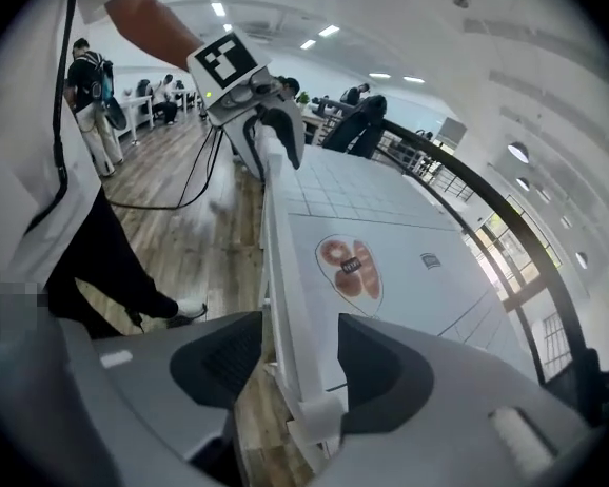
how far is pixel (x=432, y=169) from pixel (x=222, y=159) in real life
206.9 inches
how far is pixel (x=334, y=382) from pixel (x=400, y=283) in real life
8.9 inches
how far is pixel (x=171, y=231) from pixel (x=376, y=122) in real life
67.3 inches
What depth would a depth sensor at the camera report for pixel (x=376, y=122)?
35.4 inches
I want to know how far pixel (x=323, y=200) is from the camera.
15.9 inches
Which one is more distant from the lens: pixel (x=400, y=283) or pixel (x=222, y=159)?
pixel (x=222, y=159)
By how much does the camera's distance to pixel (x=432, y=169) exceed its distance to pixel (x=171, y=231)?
104.2 inches
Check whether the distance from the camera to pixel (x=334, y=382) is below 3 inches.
no
